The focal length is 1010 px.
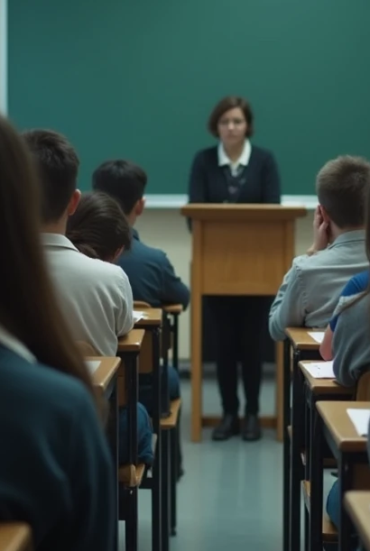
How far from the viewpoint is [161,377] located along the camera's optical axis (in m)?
3.41

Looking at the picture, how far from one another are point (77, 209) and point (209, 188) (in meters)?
2.56

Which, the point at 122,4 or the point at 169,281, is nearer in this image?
the point at 169,281

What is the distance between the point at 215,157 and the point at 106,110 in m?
1.17

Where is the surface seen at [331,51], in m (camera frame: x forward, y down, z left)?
(6.34, -1.40, -0.92)

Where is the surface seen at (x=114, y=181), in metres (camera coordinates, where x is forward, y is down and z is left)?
(3.83, -0.35, 0.27)

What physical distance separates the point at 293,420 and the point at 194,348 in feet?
7.30

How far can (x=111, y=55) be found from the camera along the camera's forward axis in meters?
6.39

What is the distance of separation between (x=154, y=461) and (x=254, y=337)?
7.44 feet

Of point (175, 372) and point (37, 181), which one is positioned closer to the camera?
point (37, 181)

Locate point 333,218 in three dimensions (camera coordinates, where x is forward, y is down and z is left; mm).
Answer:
(2994, -169, -441)

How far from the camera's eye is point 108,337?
8.22 feet

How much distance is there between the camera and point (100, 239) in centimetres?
303

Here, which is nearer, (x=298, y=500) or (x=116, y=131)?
(x=298, y=500)

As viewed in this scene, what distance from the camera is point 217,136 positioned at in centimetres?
551

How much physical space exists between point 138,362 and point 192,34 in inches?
153

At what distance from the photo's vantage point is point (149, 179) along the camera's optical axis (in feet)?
21.2

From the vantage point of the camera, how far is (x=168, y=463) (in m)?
3.70

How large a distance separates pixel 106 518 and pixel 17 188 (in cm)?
40

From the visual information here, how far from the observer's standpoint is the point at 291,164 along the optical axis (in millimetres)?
6423

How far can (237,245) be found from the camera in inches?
195

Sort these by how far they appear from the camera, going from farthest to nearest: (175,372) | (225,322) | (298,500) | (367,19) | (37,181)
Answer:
(367,19)
(225,322)
(175,372)
(298,500)
(37,181)

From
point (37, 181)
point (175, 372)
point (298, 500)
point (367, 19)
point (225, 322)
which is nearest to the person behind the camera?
point (37, 181)
